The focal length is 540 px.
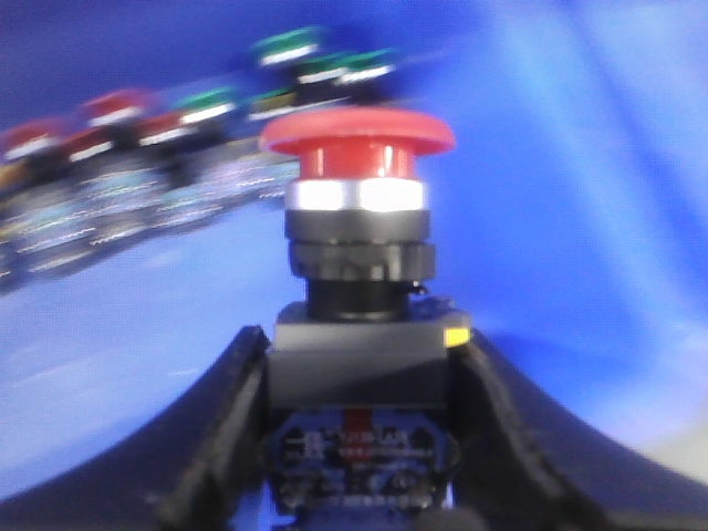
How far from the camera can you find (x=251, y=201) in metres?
0.392

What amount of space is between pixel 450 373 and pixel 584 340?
0.196 m

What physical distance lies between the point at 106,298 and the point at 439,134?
323mm

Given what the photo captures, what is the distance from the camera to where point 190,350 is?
357 millimetres

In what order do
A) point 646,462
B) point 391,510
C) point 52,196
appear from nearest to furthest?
point 646,462, point 391,510, point 52,196

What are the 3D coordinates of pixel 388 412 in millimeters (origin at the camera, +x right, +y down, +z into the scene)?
(6, 31, 97)

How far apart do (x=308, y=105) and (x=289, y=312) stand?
10.72 inches

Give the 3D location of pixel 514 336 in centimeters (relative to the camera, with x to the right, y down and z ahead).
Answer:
(10.1, 6.0, 34.2)

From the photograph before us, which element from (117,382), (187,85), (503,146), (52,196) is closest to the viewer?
(503,146)

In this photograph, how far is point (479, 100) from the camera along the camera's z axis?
290mm

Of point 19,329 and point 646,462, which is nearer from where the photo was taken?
point 646,462

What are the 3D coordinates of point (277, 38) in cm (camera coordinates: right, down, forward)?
(-5.1, -13.4, 36.1)

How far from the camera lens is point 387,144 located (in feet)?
0.322

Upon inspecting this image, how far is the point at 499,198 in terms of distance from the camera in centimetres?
30.3

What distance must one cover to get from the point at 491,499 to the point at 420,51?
0.295m

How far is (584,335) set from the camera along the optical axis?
0.271 metres

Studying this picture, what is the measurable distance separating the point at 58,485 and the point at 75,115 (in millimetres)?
374

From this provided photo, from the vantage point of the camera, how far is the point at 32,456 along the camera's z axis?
327mm

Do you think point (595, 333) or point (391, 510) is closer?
point (391, 510)

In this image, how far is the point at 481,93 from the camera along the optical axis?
0.286 meters

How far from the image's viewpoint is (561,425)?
0.077 meters

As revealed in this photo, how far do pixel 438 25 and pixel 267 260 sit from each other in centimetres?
18.9

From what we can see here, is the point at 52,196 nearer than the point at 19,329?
Yes
